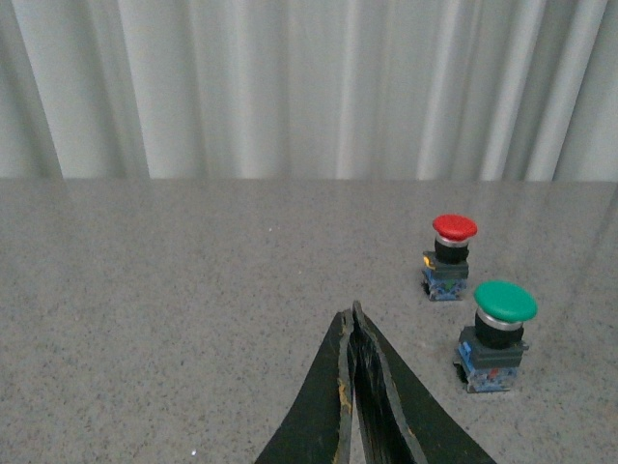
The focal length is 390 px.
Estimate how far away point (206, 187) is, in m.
0.626
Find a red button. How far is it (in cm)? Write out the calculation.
Location: (456, 227)
Endpoints: (435, 228), (476, 228)
Size in pixels = 476 - 435 = 41 px
Actual size ≈ 3.5 cm
Distance = focal length · actual size / size in pixels = 390 · 3.5 / 41 = 33.3 cm
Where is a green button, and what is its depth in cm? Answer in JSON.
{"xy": [500, 299], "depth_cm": 24.9}
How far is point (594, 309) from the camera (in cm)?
35.4
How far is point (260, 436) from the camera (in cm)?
24.2
